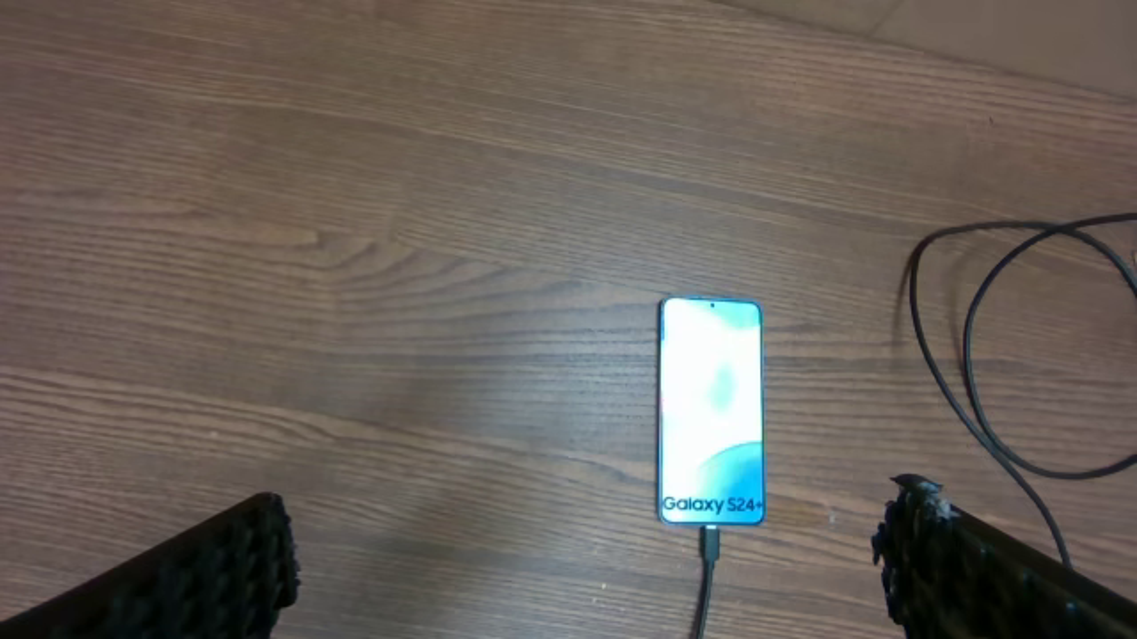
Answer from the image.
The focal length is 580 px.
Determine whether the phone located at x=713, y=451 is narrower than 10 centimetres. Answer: Yes
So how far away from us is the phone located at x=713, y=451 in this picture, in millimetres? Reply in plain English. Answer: The distance between the lens and the phone located at x=713, y=451 is 399 millimetres.
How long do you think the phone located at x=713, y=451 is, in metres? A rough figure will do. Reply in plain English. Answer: From one end to the other, the phone located at x=713, y=451 is roughly 0.16 metres.
